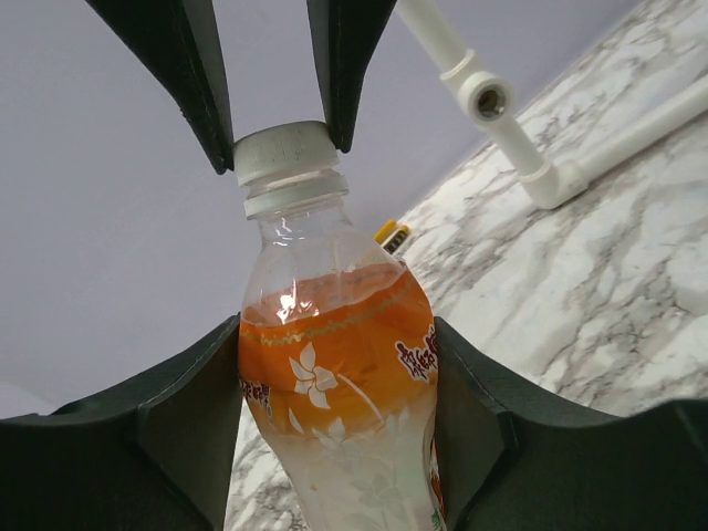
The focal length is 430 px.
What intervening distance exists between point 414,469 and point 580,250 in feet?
1.062

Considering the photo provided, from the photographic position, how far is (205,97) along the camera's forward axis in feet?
0.327

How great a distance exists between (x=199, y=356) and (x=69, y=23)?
0.576m

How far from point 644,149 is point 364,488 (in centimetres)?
42.7

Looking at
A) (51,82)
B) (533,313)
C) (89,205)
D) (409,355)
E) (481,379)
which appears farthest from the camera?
(89,205)

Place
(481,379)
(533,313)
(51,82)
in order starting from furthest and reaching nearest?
(51,82) → (533,313) → (481,379)

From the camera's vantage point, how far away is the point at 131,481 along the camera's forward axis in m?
0.070

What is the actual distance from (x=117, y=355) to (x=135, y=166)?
0.315 metres

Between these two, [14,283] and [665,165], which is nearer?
[665,165]

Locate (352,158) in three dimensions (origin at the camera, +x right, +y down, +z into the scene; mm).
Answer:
(-8, -161, 623)

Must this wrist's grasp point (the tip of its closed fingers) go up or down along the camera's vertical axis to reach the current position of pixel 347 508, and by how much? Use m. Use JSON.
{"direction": "down", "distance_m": 0.046}

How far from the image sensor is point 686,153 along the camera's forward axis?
0.366 metres

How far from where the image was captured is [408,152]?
633 mm

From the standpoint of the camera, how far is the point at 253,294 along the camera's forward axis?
121 mm

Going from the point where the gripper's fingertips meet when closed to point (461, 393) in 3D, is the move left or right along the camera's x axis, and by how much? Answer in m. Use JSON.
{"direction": "right", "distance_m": 0.030}

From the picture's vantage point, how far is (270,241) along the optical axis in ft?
0.397

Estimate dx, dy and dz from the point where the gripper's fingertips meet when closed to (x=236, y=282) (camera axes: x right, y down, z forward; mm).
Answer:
(-183, 0, 527)

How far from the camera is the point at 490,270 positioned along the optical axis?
44.2 centimetres

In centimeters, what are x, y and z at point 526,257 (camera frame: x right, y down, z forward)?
(16.3, -1.3, 41.8)

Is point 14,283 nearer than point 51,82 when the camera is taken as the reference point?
No

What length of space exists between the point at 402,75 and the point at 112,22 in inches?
22.04

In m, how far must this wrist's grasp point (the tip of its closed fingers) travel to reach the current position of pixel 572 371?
0.234

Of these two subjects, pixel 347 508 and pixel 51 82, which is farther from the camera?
pixel 51 82

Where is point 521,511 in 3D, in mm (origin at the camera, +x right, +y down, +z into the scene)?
(26, 38, 68)

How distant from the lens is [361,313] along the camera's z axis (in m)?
0.111

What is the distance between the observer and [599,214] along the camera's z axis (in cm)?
38.9

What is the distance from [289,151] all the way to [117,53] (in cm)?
54.0
